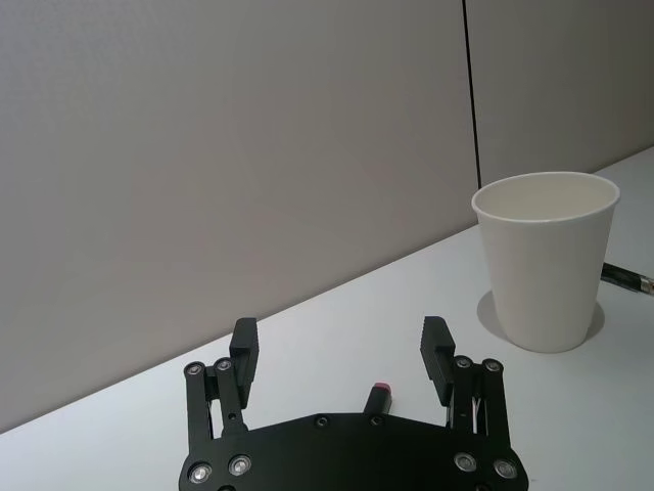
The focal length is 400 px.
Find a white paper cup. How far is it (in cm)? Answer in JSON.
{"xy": [529, 242], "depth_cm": 24.3}
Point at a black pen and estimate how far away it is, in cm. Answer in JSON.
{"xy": [623, 278], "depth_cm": 33.0}
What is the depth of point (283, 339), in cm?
38.5
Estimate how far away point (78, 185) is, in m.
0.324
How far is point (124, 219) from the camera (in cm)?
34.6
